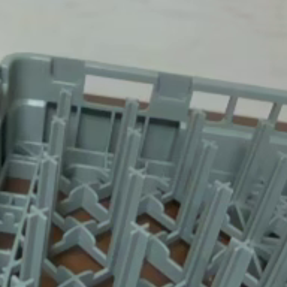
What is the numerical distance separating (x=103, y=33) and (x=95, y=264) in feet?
1.07

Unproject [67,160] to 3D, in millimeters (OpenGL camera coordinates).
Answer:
(-71, -16, -445)

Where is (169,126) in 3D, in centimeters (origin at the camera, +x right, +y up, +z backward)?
(2.1, 1.5, -45.0)

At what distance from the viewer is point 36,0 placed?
0.56 m

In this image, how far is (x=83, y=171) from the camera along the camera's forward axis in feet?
1.42

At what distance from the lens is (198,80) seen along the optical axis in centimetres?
43.5

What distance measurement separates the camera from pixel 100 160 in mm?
451

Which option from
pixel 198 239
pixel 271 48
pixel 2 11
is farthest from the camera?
pixel 271 48

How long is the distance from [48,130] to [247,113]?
0.29m

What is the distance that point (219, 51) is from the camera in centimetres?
60.4

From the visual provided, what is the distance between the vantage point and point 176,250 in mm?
372

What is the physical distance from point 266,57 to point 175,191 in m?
0.26

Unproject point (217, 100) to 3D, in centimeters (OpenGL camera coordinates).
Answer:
(8.7, 5.2, -62.3)

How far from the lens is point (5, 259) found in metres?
0.32

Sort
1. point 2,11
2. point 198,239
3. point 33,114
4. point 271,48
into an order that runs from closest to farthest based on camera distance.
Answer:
point 198,239, point 33,114, point 2,11, point 271,48

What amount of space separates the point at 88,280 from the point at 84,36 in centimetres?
35.0

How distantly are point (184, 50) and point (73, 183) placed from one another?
256 millimetres

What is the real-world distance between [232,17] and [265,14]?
36mm

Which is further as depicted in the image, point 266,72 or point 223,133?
point 266,72

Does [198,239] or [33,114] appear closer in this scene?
[198,239]

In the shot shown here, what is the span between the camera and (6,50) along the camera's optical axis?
582mm

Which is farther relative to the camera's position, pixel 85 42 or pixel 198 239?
pixel 85 42

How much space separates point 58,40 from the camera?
58.2 centimetres
